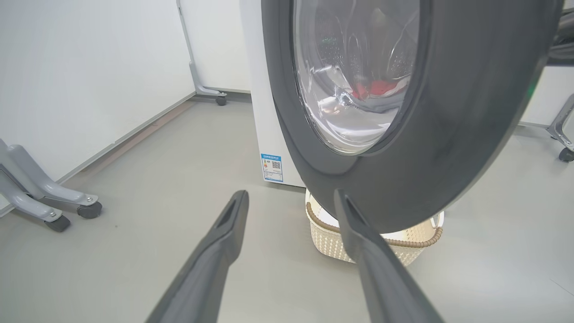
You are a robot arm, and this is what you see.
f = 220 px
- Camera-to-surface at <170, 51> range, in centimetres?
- About 99.8cm.
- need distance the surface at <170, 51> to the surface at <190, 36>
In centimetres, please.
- About 14.4cm.
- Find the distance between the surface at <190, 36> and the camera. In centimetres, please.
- About 106.1cm.
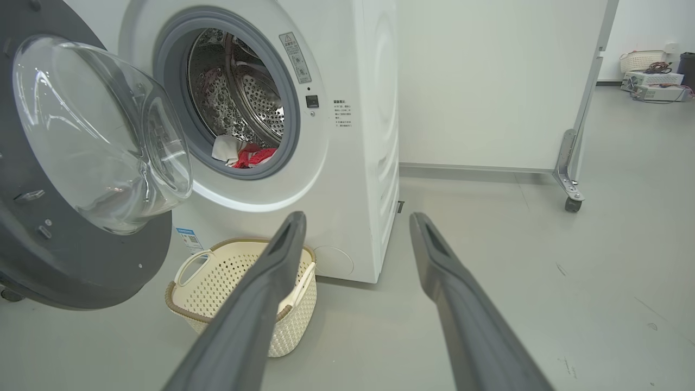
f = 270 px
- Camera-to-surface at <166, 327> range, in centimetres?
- About 64.5cm.
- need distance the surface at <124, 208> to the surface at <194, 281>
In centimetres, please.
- About 27.5cm.
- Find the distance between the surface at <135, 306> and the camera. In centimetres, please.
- About 70.6cm.
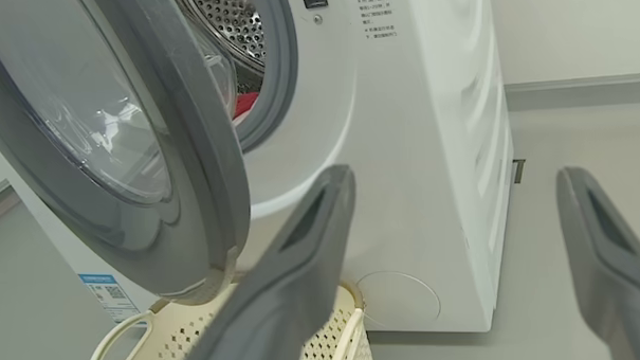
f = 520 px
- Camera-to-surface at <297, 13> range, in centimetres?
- About 48.5cm.
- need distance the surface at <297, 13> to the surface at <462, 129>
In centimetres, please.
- About 19.8cm.
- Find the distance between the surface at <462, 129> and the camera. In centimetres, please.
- About 53.1cm.
